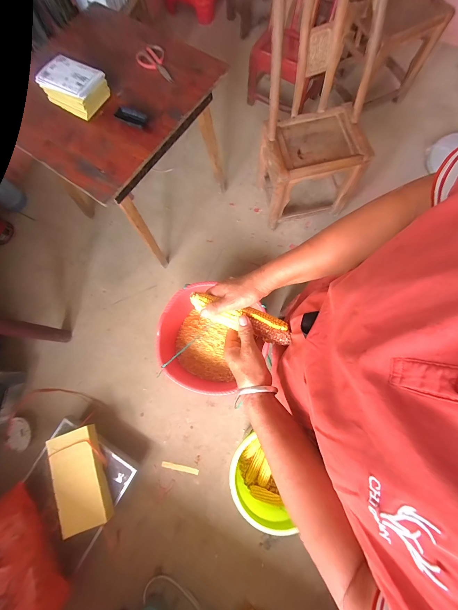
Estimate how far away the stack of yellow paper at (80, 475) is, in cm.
107.3
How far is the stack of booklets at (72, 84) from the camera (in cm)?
84.6
